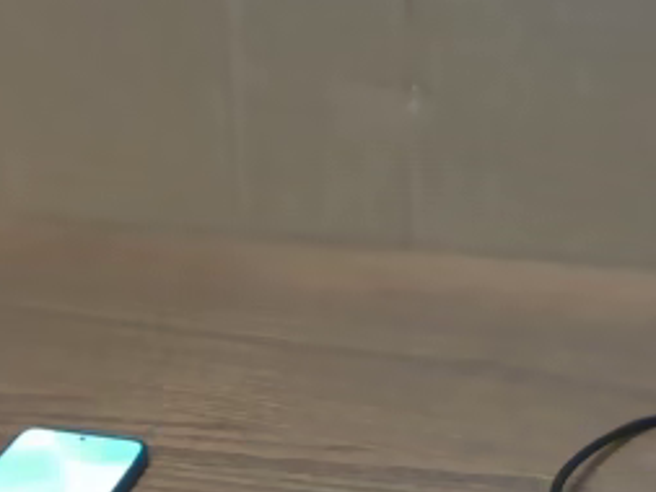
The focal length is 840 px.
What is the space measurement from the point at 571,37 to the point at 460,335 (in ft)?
0.700

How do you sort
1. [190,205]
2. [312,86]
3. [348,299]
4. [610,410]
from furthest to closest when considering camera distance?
[190,205]
[312,86]
[348,299]
[610,410]

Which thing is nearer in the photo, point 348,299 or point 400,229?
point 348,299

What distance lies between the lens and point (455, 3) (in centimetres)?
58.7

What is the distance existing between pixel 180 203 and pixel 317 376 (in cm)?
28.2

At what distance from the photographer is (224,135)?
68.2cm

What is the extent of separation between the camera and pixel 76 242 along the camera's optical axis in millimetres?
711

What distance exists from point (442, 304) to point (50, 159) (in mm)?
391

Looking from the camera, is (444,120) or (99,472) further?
(444,120)

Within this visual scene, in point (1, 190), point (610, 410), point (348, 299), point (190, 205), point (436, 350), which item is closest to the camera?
point (610, 410)

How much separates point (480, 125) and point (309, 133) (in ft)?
0.432

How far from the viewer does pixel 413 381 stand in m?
0.483

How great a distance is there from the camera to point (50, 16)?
698 millimetres

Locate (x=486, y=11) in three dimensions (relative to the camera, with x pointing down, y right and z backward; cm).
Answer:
(-15.9, 10.6, -58.1)

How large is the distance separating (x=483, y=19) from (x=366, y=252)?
19.2 centimetres

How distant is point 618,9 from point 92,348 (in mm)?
404

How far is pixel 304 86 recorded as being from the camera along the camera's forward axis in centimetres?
64.5

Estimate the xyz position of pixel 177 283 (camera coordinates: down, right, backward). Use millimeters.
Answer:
(28, -112, -621)

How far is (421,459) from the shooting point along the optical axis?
1.368ft

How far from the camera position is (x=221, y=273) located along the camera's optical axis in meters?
0.637

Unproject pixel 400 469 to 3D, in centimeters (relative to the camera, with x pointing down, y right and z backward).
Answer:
(10.9, 3.5, -40.9)

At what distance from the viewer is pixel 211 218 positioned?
2.340 ft

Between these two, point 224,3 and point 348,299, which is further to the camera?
point 224,3
